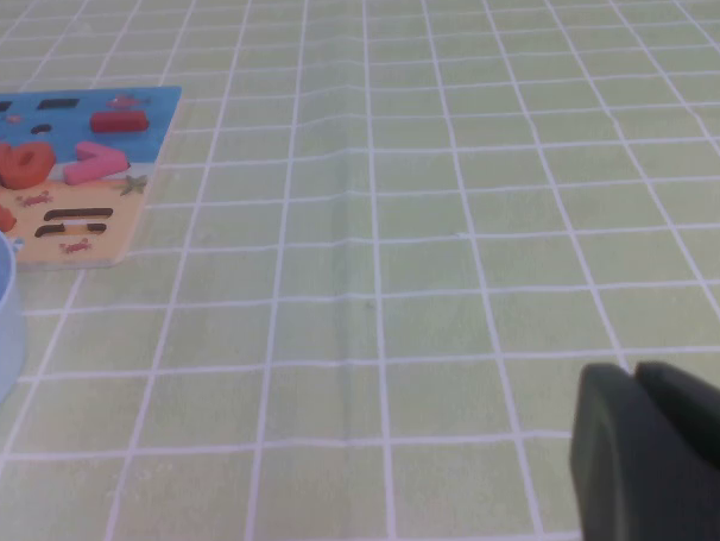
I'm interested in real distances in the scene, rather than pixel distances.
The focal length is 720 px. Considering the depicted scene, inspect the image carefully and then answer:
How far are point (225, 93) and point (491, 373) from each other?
0.956 ft

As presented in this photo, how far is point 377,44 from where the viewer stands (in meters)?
0.527

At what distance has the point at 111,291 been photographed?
0.337 metres

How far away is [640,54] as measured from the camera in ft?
1.602

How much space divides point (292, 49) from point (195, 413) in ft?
1.094

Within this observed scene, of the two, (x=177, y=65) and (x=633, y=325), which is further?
(x=177, y=65)

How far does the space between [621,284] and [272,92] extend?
268 millimetres

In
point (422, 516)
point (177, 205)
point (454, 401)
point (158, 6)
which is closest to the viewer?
point (422, 516)

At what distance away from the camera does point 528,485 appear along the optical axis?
0.247 meters

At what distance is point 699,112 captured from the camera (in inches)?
16.84

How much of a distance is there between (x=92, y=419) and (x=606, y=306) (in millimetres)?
217

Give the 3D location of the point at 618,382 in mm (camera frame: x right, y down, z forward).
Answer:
(37, 16, 104)

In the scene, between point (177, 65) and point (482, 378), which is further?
point (177, 65)

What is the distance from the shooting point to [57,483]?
0.849 feet

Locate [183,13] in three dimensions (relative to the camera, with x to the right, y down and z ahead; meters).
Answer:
(-0.145, -0.211, 0.595)

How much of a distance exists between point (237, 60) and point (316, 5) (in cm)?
11.1

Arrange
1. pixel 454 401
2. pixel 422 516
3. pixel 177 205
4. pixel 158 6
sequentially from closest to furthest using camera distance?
1. pixel 422 516
2. pixel 454 401
3. pixel 177 205
4. pixel 158 6

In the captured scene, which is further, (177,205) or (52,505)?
(177,205)

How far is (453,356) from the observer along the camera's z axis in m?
0.295

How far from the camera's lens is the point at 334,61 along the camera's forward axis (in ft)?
1.680

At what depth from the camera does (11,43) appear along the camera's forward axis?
56.8cm

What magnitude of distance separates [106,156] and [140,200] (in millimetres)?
41

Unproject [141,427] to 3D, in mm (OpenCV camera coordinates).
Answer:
(-84, 60, 276)
